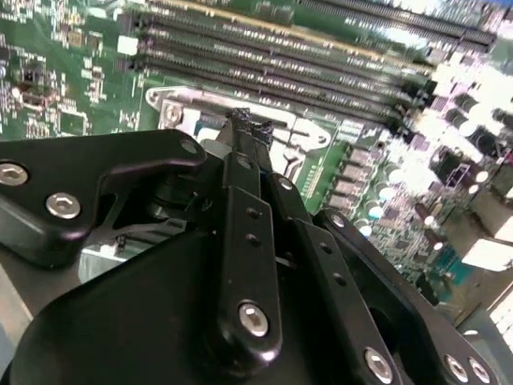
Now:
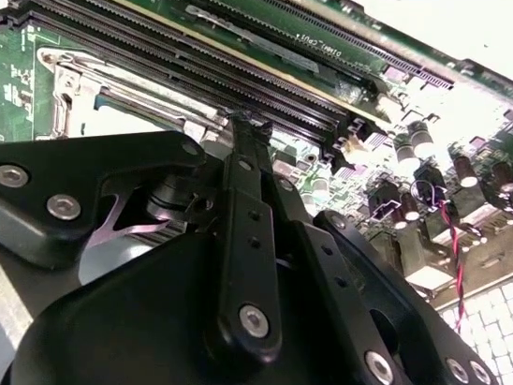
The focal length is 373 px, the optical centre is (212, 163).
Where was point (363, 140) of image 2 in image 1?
[429, 106]
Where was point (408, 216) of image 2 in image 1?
[478, 178]
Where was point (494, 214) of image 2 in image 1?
out of view
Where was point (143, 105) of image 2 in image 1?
hidden
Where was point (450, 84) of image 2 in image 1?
[486, 48]
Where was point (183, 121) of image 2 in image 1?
hidden
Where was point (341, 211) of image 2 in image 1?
[414, 193]
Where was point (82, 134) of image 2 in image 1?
hidden
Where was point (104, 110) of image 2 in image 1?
[203, 132]
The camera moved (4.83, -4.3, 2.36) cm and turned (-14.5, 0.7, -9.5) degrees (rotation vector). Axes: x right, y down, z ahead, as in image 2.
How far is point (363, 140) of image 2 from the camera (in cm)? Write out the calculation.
In image 1: (429, 106)
Lens distortion: small
Without the rotation = (429, 106) rotated by (14.5, -0.7, 9.5) degrees = (451, 44)
Shift in y = 44 − 140 = -96 px
Pixels from centre = 44 − 163 = -119 px
Depth = (focal length × move down − pixels from centre × move ahead) ÷ shift = (373 × (-4.3) − (-119) × 2.36) ÷ (-96) = (-1603.9 − (-280.84)) ÷ (-96) = -1323.06 ÷ (-96) = 13.8 cm
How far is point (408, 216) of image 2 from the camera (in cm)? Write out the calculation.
In image 1: (478, 178)
Lens distortion: small
Without the rotation = (478, 178) rotated by (14.5, -0.7, 9.5) degrees = (475, 127)
Shift in y = 127 − 216 = -89 px
Pixels from centre = 127 − 163 = -36 px
Depth = (focal length × move down − pixels from centre × move ahead) ÷ shift = (373 × (-4.3) − (-36) × 2.36) ÷ (-89) = (-1603.9 − (-84.96)) ÷ (-89) = -1518.94 ÷ (-89) = 17.1 cm
